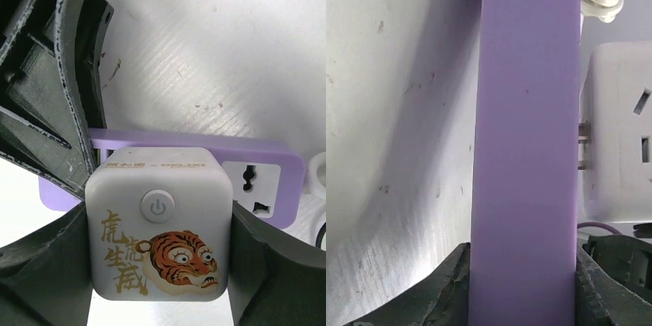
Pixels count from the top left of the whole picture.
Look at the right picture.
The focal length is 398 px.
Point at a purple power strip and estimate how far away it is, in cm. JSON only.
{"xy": [523, 163], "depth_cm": 13.0}
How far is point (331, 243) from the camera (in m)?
0.096
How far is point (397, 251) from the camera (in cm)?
14.2
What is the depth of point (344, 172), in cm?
9.5
